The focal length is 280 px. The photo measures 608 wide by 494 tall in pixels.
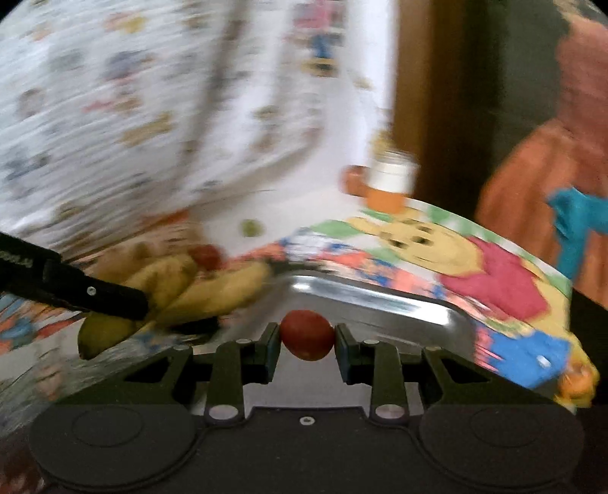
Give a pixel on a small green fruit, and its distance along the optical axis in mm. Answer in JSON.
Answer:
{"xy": [250, 227], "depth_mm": 382}

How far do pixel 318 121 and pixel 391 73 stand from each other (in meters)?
0.179

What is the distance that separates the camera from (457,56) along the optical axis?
442mm

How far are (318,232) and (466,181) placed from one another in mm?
459

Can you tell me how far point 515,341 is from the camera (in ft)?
0.661

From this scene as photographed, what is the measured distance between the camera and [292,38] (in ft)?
1.102

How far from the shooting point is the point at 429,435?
0.045 metres

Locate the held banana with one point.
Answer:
(102, 334)

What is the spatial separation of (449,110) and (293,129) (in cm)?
36.3

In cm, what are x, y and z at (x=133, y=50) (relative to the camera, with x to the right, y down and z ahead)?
(-20.1, -24.5, 21.4)

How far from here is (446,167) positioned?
1.912ft

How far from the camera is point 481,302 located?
25.6 cm

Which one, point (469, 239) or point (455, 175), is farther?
point (455, 175)

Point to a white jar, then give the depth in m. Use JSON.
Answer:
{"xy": [393, 171], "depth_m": 0.425}

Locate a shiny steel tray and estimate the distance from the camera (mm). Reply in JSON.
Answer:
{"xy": [380, 300], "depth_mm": 264}

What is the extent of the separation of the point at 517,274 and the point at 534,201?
0.307 meters

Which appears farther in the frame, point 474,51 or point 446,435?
point 474,51

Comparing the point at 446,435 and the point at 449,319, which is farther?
the point at 449,319

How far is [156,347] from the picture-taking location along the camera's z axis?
0.211 metres

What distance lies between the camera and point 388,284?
0.292 meters

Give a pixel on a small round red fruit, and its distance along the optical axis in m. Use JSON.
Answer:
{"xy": [306, 328], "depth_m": 0.123}

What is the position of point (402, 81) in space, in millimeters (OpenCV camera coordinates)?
(179, -337, 433)
